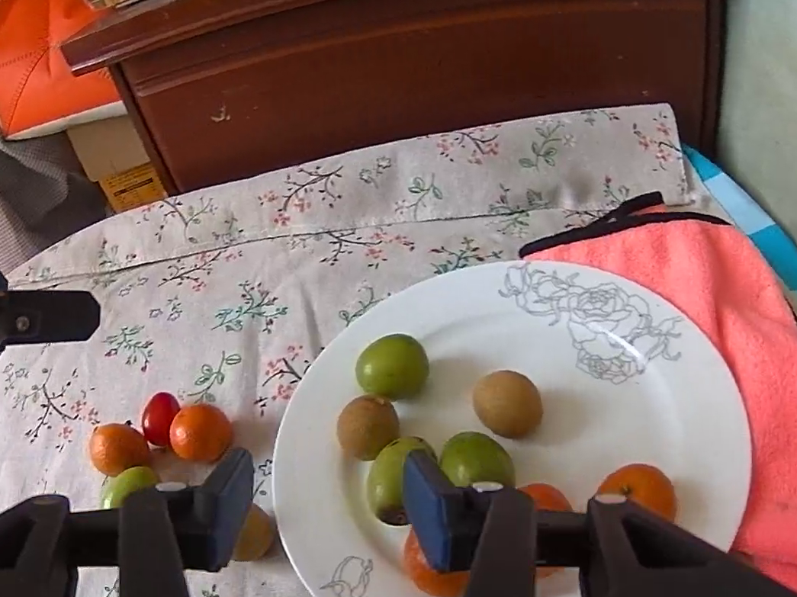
Query: If this photo were rotated 90 degrees counterclockwise, would the kiwi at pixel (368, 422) end up below or above the orange at pixel (199, 433)?
Result: above
Query: If the kiwi were mistakenly moved to exactly where the orange at pixel (199, 433) is, would it shift to the right or left?
Result: left
